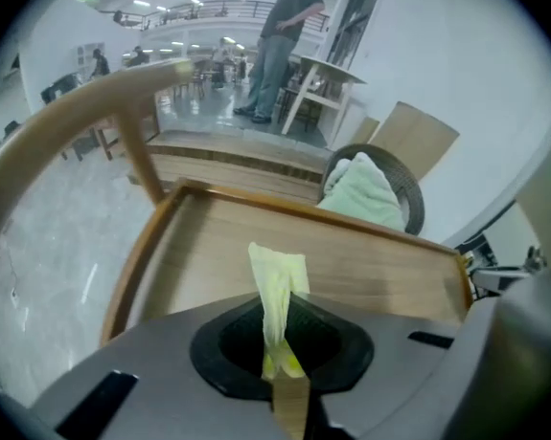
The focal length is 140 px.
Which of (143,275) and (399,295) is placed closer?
(143,275)

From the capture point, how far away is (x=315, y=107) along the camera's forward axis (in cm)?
175.4

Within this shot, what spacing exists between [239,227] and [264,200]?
4.2cm

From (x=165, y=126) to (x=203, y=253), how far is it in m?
1.872

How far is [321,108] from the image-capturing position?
1768 millimetres

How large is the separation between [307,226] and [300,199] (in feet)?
3.096

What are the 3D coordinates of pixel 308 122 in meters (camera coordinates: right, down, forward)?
(0.438, -1.312, 1.718)

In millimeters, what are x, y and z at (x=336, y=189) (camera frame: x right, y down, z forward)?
(241, -119, 539)

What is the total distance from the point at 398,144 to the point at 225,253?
1.194 metres

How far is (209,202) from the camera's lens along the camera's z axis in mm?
160

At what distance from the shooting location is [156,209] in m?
0.126

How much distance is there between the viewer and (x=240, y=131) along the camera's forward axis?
127.1 centimetres

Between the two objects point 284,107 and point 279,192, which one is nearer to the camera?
point 279,192

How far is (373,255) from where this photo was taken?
172mm

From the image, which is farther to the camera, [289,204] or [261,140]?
[261,140]

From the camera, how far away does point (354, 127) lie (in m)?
1.174

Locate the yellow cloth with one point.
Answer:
(279, 287)

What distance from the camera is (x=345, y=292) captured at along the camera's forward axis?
5.47 inches
